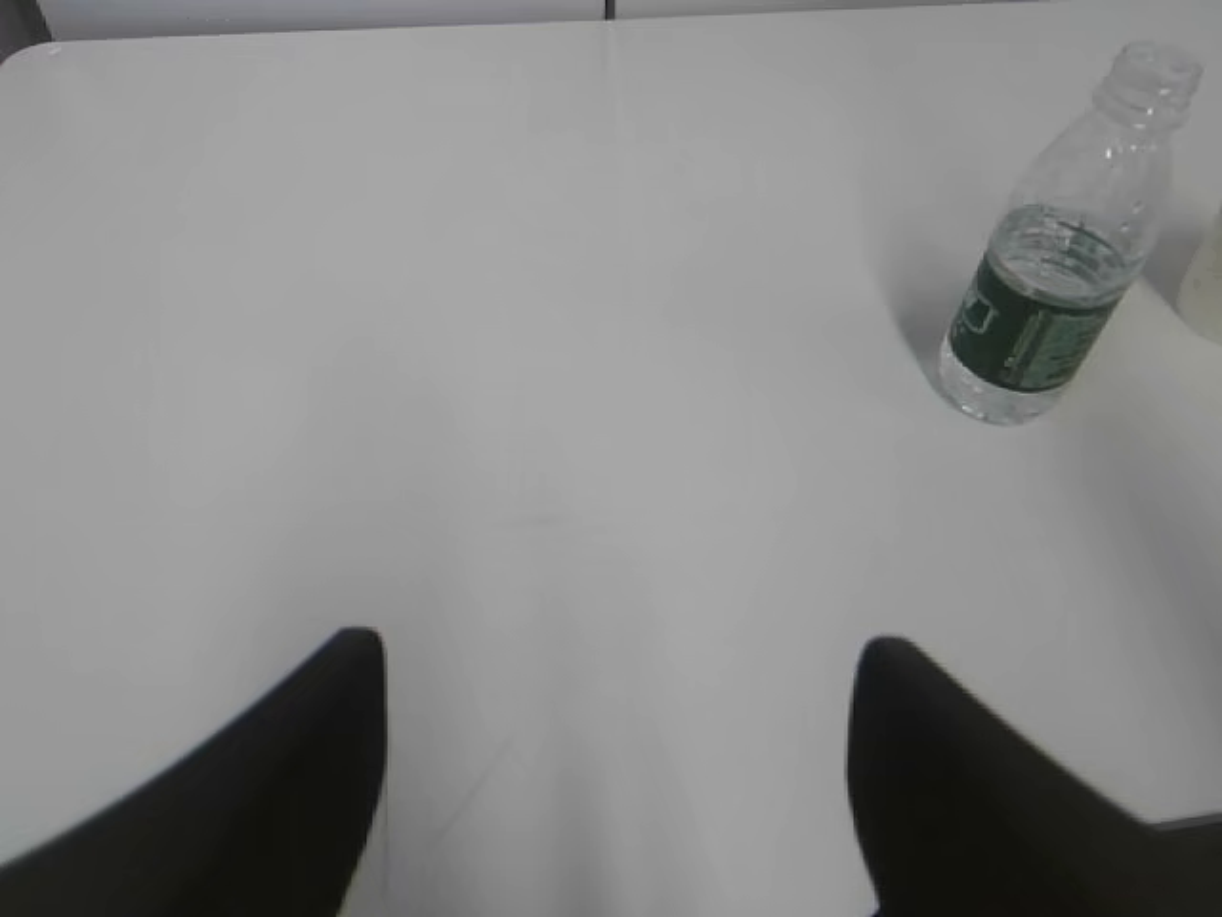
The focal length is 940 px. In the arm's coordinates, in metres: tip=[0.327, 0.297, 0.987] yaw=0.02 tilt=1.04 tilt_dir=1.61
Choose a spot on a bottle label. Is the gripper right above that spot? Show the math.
Bottle label: at (1020, 342)
Spot straight below the gripper: below the image
Gap right in the image ≈ 0.166 m
Gap up in the image ≈ 0.231 m
Image right, in the arm's axes = (cos(yaw), sin(yaw)) = (cos(0.02), sin(0.02)) = (1.000, 0.020)
Image up, in the arm's axes = (-sin(yaw), cos(yaw)) = (-0.020, 1.000)
Move = gap right × image right + gap up × image up = 0.166 × (1.000, 0.020) + 0.231 × (-0.020, 1.000) = (0.161, 0.234) m
New position = tip + move = (0.327, 0.297) + (0.161, 0.234) = (0.488, 0.531) m
Length of the move = √(0.161² + 0.234²) = 0.284 m
Lined up (within 0.02 m)? 0.284 ≥ 0.02, so no
